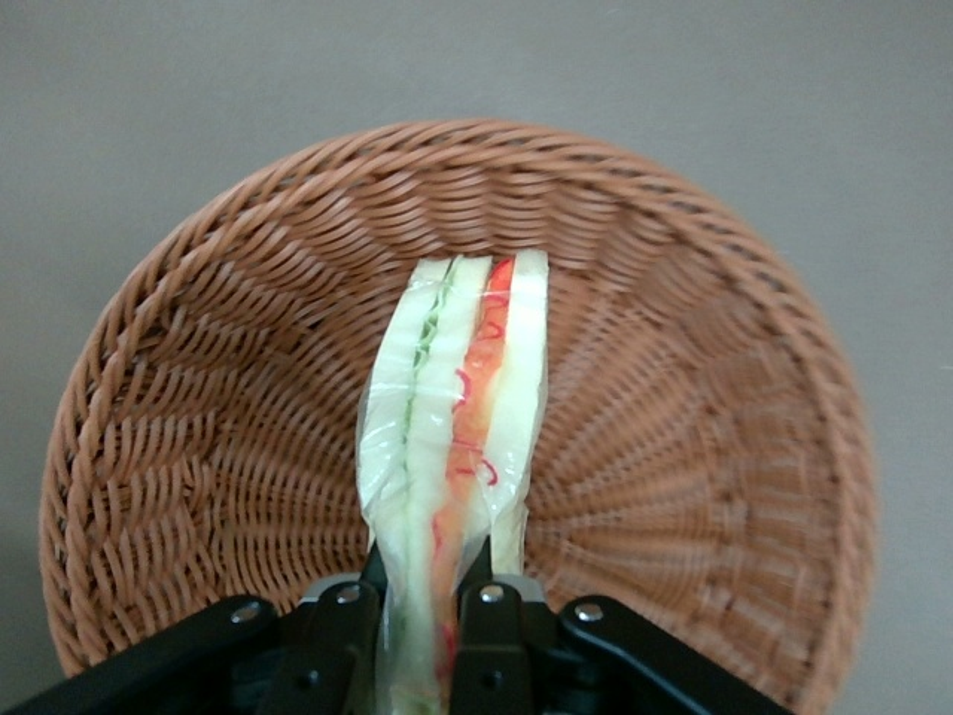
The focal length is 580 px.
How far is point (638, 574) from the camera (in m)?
0.25
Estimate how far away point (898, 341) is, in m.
0.26
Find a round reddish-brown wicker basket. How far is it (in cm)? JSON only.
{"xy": [703, 490], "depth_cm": 24.4}
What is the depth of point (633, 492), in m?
0.24
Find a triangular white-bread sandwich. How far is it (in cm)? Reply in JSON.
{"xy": [451, 416], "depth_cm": 15.3}
